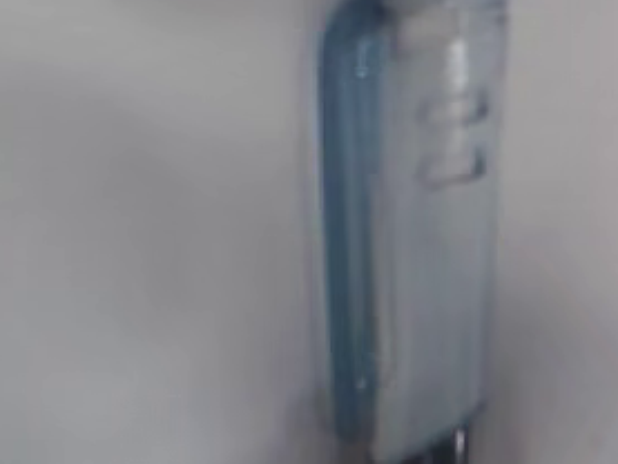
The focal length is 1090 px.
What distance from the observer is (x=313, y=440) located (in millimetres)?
106

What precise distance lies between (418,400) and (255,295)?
0.018 meters

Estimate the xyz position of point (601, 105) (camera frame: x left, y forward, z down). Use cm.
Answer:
(-2.6, 9.6, -1.1)

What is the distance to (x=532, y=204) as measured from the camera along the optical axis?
99 millimetres

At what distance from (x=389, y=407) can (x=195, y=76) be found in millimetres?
33

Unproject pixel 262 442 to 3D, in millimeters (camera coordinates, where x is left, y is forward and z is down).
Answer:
(5, 107, 21)

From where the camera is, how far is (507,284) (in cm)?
10.2

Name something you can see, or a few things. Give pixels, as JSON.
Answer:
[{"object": "clear blue pen", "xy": [420, 219]}]

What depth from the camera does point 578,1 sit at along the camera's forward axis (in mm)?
92

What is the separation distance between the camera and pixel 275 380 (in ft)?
0.341

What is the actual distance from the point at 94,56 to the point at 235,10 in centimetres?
1.2

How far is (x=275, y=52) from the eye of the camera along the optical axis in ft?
0.303

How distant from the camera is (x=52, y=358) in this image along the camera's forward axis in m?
0.103

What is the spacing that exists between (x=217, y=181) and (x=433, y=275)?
21 mm

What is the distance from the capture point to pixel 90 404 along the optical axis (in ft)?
0.342
